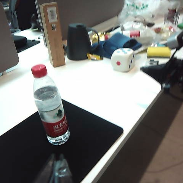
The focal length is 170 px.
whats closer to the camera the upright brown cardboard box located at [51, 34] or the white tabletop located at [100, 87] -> the white tabletop
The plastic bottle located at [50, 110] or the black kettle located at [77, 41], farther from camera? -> the black kettle
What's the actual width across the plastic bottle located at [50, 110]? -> about 5.9 cm
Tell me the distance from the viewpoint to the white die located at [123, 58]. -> about 72.5 cm
